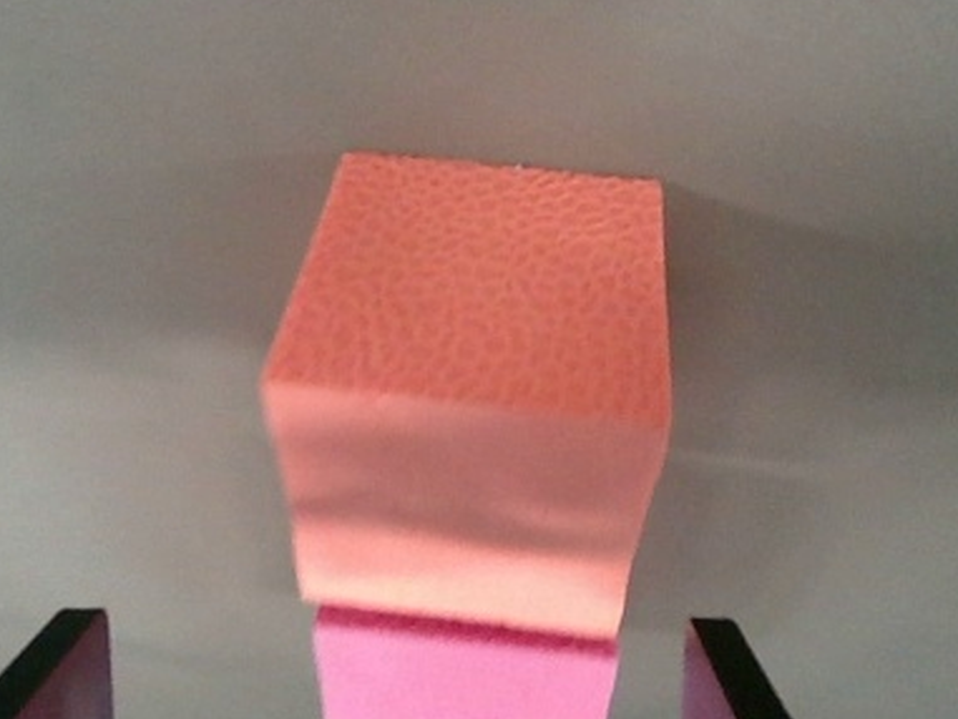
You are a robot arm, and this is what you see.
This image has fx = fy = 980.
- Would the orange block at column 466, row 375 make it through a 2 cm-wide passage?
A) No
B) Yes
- A
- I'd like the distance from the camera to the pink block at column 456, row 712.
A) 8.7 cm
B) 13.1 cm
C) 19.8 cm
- C
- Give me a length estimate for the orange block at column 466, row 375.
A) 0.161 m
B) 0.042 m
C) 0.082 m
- C
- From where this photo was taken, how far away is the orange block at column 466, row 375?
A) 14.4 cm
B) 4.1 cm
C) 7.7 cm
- A
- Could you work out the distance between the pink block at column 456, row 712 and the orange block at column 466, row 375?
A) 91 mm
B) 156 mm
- A
